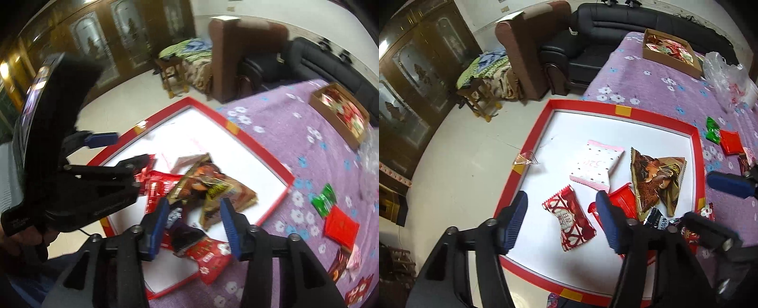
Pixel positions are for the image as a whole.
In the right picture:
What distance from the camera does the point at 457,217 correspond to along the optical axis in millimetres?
1050

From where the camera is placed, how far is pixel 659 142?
0.19 meters

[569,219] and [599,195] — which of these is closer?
[599,195]

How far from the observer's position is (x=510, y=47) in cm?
88.5

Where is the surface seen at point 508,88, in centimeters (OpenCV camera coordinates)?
(-55.8, -70.5, 134.3)

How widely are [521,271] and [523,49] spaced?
1299mm

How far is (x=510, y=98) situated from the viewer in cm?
161.1

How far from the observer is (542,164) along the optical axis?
0.21 m

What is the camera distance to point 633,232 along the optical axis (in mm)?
65

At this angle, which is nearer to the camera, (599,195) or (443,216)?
(599,195)

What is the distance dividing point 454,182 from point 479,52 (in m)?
2.60

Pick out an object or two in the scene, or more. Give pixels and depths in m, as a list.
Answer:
- white dotted packet (595, 164): 0.180 m
- red-rimmed tray (623, 110): 0.203 m
- brown triangular pouch (655, 180): 0.124 m
- red heart-patterned candy (569, 219): 0.150 m
- purple flowered cloth (651, 78): 0.265 m

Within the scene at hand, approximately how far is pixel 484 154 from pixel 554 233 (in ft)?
4.48

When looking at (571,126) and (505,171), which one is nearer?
(571,126)

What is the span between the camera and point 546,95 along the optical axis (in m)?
1.48

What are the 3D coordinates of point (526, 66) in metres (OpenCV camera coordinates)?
(-0.297, -0.760, 1.055)

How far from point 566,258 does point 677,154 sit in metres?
0.21

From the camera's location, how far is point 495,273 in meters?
0.04
